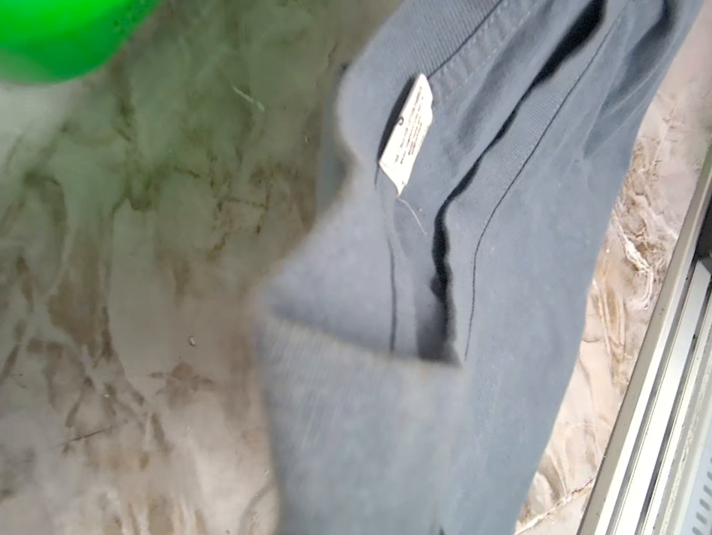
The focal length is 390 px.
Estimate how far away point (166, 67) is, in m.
0.169
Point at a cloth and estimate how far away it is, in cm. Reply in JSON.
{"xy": [443, 225], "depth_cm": 17.7}
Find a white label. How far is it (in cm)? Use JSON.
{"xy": [407, 131], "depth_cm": 12.0}
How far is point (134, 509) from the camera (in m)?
0.153
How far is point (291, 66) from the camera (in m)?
0.193
